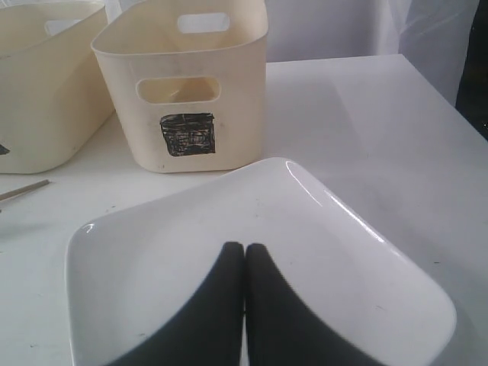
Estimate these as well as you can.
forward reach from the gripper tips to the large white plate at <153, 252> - 18.3 cm
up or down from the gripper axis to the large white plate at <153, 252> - down
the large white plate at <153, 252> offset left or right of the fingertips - left 7.6 cm
